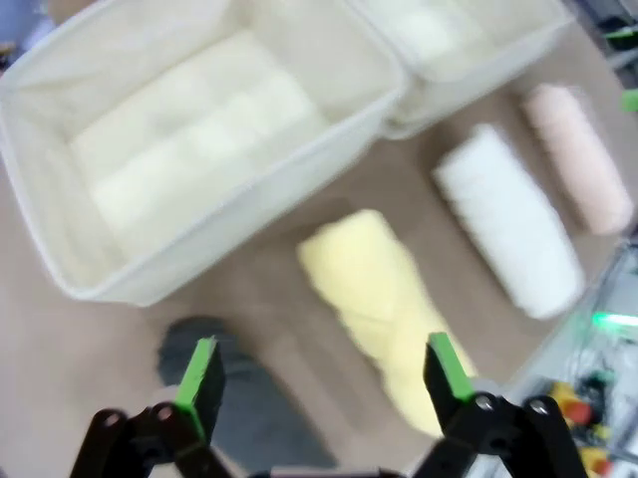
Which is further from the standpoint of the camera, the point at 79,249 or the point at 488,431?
the point at 79,249

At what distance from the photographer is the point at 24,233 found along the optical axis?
0.309m

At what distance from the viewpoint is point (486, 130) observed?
319 mm

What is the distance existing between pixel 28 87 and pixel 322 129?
0.296m

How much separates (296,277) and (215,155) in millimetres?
147

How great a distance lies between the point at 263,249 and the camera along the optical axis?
1.149 feet

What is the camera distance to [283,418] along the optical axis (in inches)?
11.35

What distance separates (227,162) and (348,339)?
214 mm

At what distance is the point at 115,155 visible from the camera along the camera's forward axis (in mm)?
331

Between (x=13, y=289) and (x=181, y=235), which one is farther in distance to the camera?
(x=13, y=289)

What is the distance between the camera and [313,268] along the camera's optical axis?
31.3 cm

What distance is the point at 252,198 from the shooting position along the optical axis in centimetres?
24.0

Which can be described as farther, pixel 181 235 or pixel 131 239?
pixel 131 239

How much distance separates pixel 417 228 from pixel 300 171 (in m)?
0.174

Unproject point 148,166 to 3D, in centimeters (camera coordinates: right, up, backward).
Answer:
(-17.4, 8.0, -33.6)

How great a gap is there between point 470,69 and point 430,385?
277mm

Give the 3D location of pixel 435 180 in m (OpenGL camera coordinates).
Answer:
(0.131, 0.072, -0.389)

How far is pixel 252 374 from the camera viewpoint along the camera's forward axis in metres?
0.285

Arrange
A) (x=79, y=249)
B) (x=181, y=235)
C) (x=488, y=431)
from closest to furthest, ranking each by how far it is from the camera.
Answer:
(x=488, y=431), (x=181, y=235), (x=79, y=249)

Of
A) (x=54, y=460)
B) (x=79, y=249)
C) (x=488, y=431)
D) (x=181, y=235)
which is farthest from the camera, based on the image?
(x=54, y=460)

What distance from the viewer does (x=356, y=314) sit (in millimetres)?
300

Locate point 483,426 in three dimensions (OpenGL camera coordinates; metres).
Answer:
(0.045, -0.050, -0.083)

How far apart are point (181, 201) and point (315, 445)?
26.7cm
